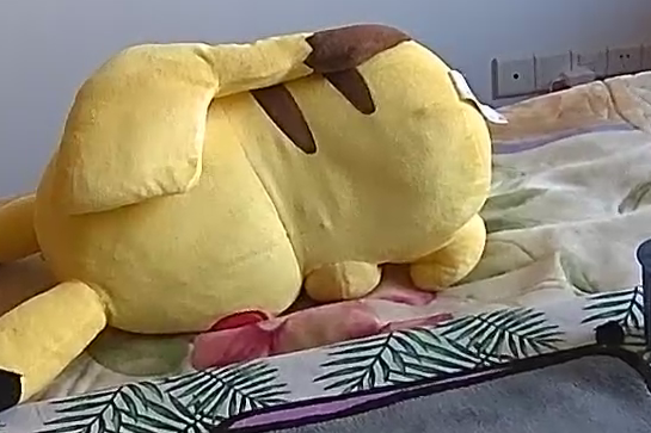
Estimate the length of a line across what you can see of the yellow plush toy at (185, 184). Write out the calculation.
Actual size ≈ 23.1 cm
Edges: (147, 44), (223, 321)
Apparent size = √((223 - 147)² + (321 - 44)²) = 287 px
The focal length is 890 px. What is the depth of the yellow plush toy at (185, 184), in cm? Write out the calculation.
Distance = focal length · actual size / apparent size = 890 · 23.1 / 287 = 71.6 cm
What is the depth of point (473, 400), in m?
0.563
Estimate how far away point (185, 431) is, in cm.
56.9
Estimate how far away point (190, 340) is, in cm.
68.9
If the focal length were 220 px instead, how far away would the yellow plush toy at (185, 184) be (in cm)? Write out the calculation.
Distance = focal length · actual size / apparent size = 220 · 23.1 / 287 = 17.7 cm
